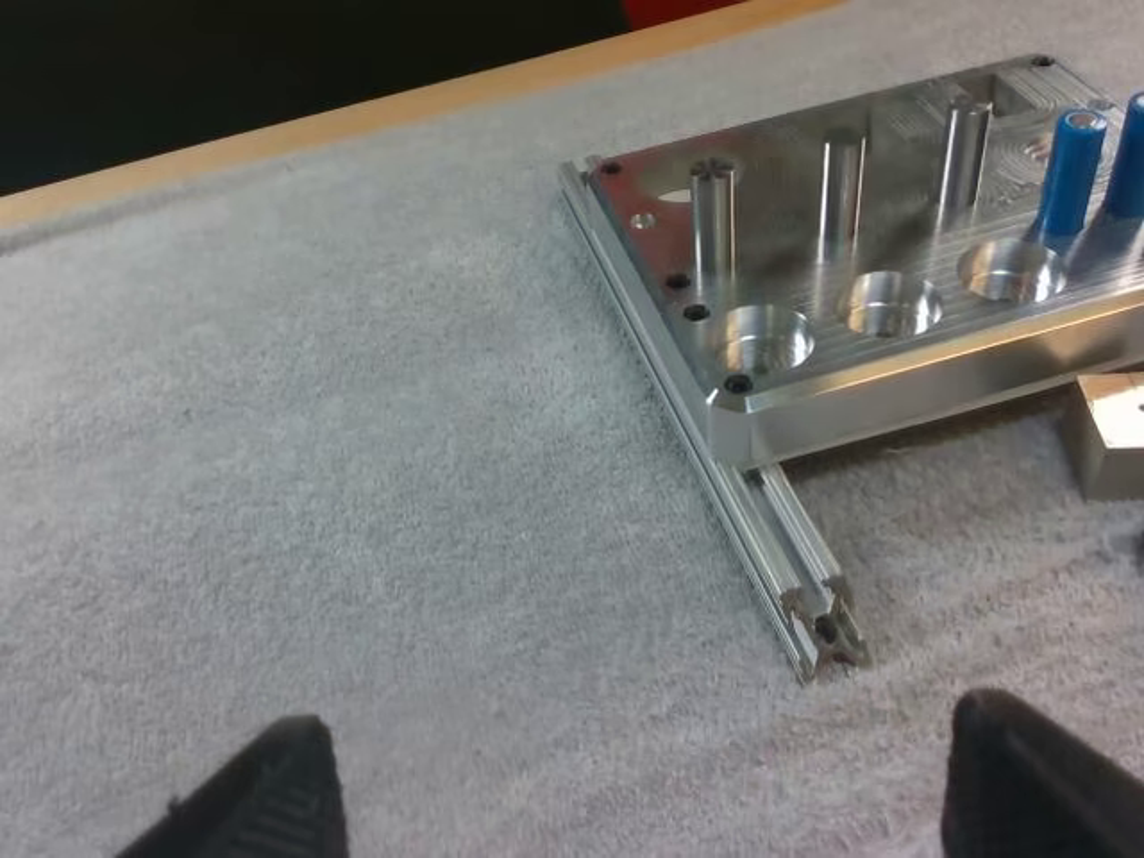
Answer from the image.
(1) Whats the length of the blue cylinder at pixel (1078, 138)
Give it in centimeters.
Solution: 4.8
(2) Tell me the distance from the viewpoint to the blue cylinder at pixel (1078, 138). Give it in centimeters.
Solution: 41.7
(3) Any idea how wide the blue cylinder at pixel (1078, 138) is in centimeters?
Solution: 1.8
